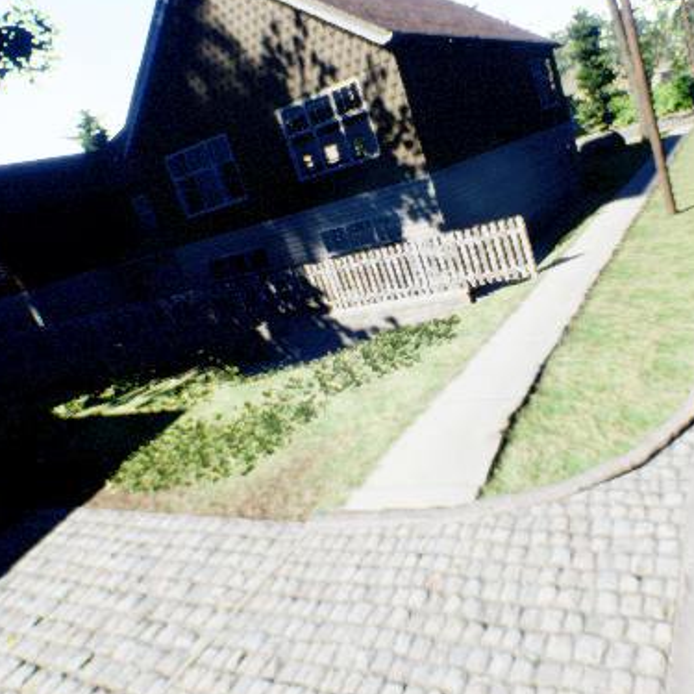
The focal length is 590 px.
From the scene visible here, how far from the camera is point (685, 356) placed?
20.1 feet

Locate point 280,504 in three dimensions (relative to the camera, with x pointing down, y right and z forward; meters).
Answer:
(1.61, -0.65, 6.66)

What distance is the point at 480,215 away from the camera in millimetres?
16554

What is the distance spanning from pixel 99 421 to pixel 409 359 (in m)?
6.68

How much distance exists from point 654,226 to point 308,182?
931 centimetres

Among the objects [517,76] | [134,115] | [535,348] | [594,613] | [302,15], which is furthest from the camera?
[517,76]

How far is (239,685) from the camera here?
14.6ft

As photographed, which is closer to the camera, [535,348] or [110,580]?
[110,580]

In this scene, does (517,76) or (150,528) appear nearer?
(150,528)

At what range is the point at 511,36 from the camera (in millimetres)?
20926

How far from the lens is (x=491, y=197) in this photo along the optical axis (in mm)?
17334

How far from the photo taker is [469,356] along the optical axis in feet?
27.7

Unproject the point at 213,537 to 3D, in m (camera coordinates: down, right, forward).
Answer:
(1.87, -1.29, 6.53)

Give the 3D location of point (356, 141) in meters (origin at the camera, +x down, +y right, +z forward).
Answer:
(-22.07, 1.11, 61.22)

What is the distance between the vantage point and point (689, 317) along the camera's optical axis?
22.9 ft

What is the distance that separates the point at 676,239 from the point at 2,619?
1115 centimetres

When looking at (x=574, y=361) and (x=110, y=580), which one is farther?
(x=574, y=361)

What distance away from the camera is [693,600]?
354 centimetres

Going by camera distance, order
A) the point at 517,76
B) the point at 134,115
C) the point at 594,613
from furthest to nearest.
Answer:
the point at 517,76, the point at 134,115, the point at 594,613

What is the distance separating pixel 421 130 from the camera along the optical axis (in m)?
14.3

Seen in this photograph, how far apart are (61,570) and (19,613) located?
58 cm

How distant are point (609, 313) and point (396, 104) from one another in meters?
8.64

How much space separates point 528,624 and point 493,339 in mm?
5344
